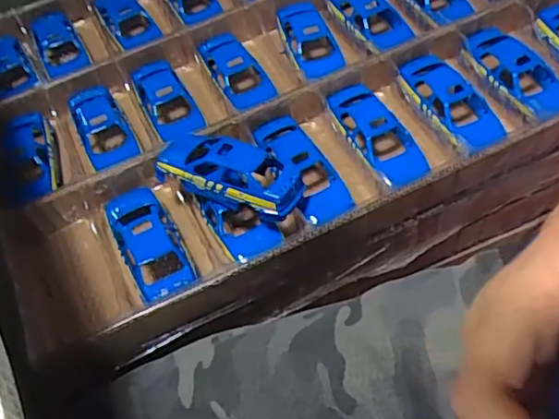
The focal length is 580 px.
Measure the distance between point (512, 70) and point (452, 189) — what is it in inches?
5.99

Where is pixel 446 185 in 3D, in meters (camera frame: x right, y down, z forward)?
(0.147, -0.021, 0.513)

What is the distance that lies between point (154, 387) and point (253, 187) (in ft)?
0.56

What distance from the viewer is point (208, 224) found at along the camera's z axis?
521mm

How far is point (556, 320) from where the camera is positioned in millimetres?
165

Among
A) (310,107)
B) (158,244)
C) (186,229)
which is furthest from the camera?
(310,107)

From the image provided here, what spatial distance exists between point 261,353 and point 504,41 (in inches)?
15.45

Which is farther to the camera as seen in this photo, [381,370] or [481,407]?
[381,370]

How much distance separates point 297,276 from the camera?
0.51 m

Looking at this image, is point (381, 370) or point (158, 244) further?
point (158, 244)

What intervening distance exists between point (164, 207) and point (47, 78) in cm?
21.4

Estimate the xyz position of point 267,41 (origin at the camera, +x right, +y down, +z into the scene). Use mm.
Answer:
(-13, -187, 649)

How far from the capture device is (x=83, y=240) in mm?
543

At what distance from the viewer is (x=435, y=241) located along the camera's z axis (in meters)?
0.57

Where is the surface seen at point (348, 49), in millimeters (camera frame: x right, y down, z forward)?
(78, -181, 659)

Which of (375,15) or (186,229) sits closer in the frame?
(186,229)

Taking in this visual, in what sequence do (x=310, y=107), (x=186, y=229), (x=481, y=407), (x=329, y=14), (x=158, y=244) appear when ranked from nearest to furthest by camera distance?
1. (x=481, y=407)
2. (x=158, y=244)
3. (x=186, y=229)
4. (x=310, y=107)
5. (x=329, y=14)

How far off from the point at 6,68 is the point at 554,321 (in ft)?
2.18

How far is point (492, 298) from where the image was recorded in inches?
6.99

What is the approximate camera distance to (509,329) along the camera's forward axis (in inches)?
6.47

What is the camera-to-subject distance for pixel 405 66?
58.9cm

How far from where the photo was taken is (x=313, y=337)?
42.7 centimetres

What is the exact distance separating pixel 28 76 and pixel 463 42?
1.545 ft
